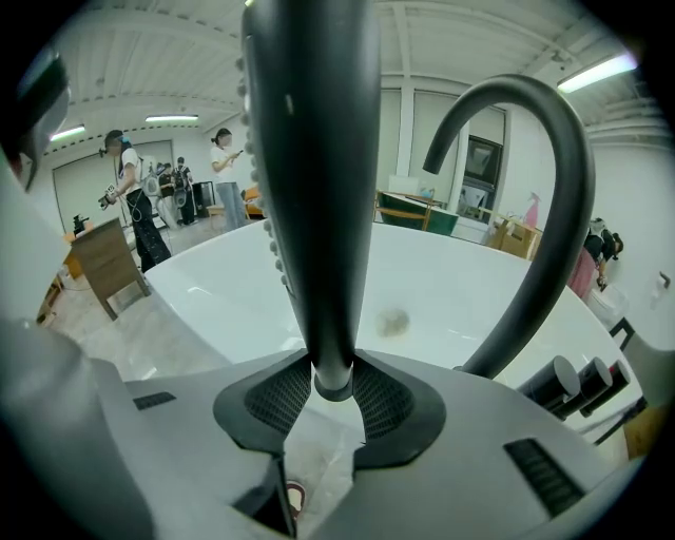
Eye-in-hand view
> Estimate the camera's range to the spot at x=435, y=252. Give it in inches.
Approx. 23.9in
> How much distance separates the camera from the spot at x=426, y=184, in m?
Approx. 2.253m
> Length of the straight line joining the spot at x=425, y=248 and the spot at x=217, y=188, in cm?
Approx. 231.3cm
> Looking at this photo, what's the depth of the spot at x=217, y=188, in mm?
Approx. 1609mm
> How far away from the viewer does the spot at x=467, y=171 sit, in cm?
Approx. 187.6cm
